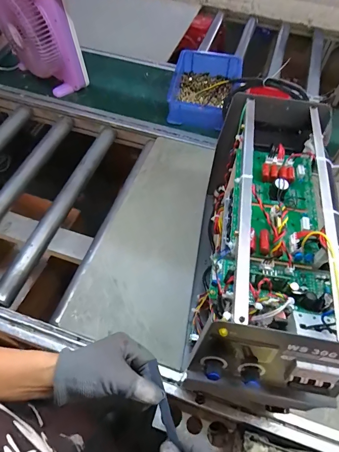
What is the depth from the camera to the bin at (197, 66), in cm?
101.5
